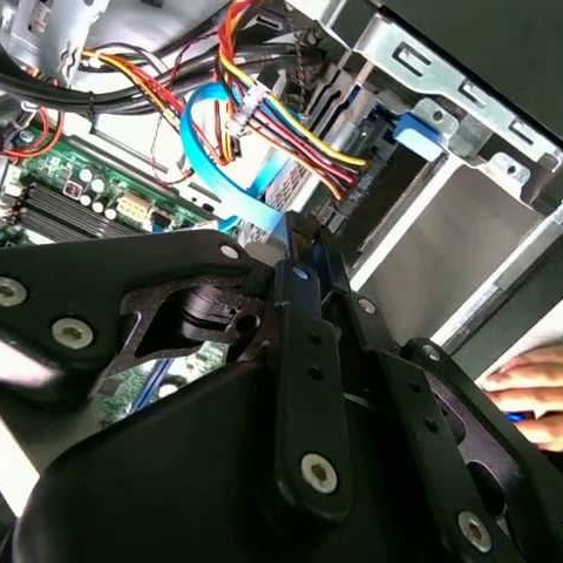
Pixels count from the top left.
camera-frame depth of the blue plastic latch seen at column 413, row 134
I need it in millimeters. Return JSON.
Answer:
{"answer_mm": 156}
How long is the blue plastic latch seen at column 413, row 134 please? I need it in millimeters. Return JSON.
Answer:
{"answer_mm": 18}
